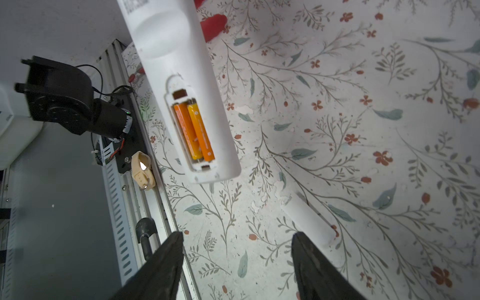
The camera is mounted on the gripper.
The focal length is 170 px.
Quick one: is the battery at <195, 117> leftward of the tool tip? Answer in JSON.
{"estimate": true}
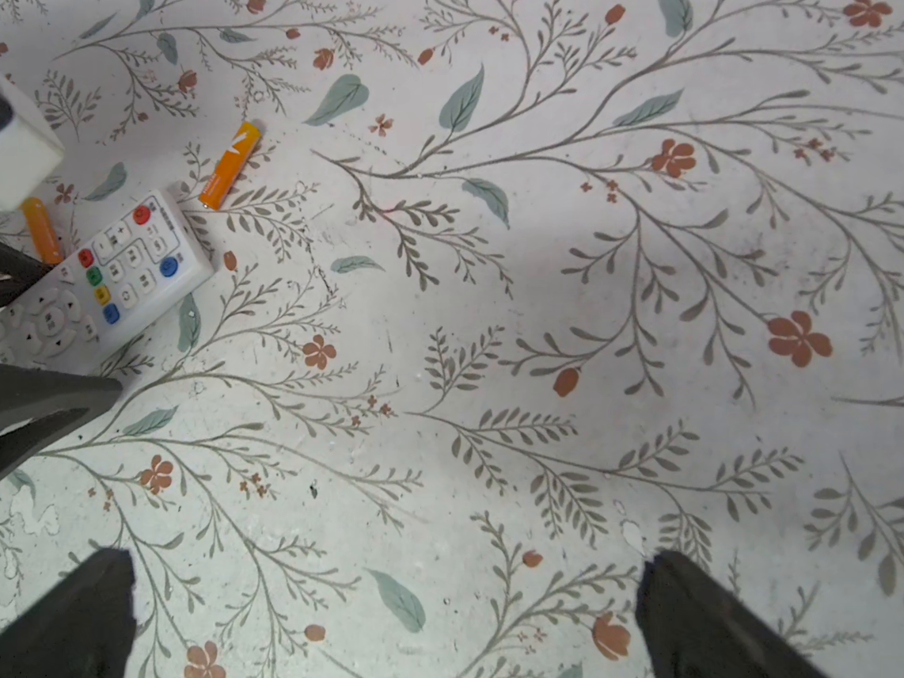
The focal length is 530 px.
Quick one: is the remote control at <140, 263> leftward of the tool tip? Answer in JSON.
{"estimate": true}
